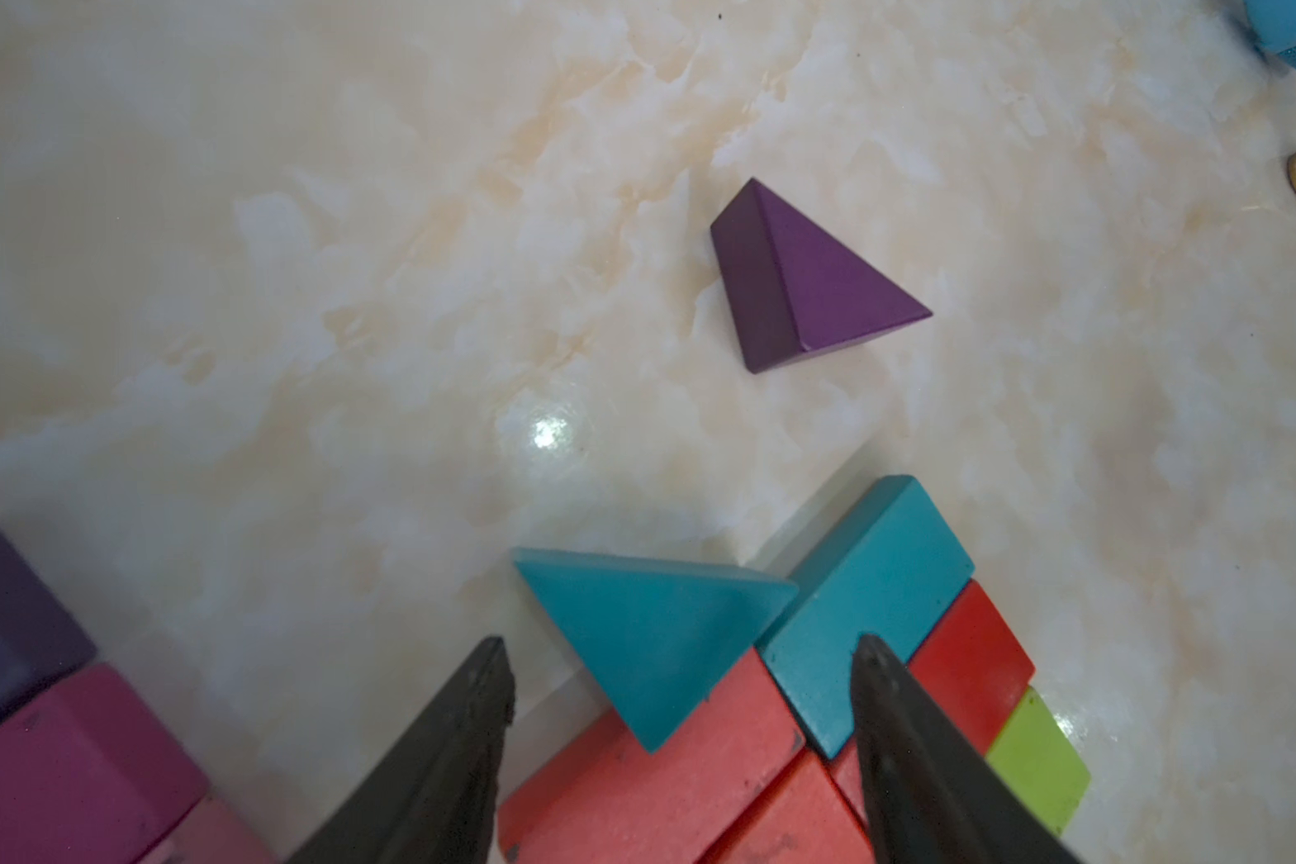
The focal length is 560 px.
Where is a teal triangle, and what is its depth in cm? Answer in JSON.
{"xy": [662, 624], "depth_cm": 10.5}
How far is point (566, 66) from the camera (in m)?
0.15
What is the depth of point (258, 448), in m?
0.11
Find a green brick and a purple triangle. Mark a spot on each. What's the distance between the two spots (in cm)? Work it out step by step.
Green brick: at (1036, 762), depth: about 14.4 cm
Purple triangle: at (810, 297), depth: about 13.0 cm
Offset in the image plane: about 12.8 cm
Depth offset = 14.4 - 13.0 = 1.4 cm
Total distance = sqrt(offset in the image plane^2 + depth offset^2) = sqrt(12.8^2 + 1.4^2) = 12.9 cm
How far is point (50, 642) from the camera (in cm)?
9.3
